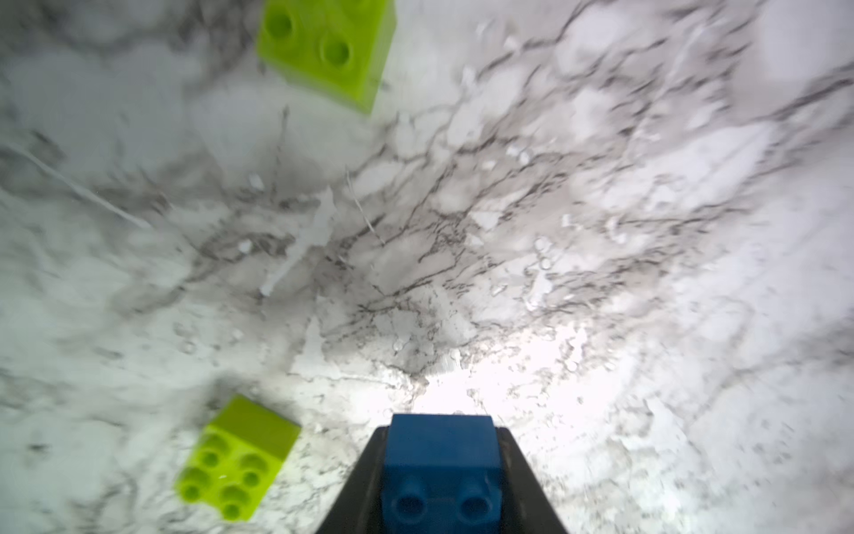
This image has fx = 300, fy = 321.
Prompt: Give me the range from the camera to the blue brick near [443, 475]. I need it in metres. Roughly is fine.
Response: 0.07 metres

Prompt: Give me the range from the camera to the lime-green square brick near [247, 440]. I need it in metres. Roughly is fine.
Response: 0.11 metres

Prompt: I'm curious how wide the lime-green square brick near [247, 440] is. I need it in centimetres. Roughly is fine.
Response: 3 centimetres

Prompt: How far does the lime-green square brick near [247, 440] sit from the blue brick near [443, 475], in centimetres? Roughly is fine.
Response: 8 centimetres

